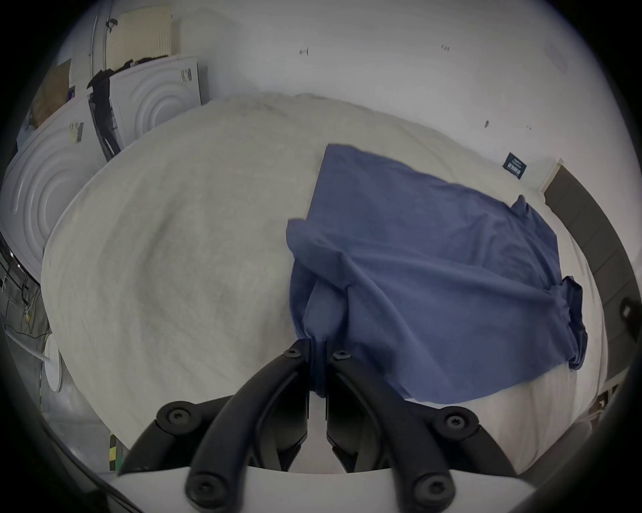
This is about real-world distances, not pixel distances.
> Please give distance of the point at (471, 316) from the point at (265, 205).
25.9 centimeters.
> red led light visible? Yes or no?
No.
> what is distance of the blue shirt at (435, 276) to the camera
16.7 centimeters.
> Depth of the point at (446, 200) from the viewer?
25.2 centimeters.
